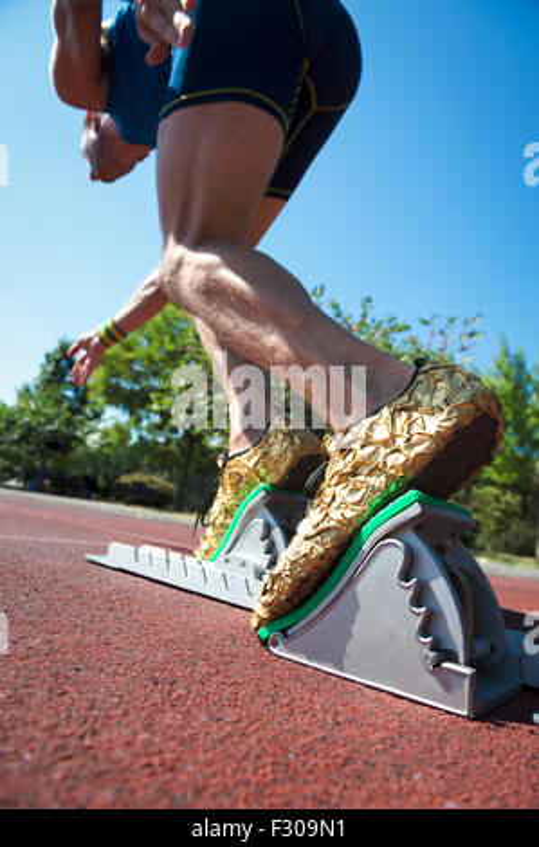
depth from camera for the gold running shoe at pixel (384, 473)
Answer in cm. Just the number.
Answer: 52.6
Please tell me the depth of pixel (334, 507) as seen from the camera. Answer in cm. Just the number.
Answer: 54.8
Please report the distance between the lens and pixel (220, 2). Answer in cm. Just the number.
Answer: 66.6
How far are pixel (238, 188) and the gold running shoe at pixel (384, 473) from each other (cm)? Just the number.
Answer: 33.1
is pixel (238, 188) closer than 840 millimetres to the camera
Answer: yep
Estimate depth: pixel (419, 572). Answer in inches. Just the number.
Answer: 19.8
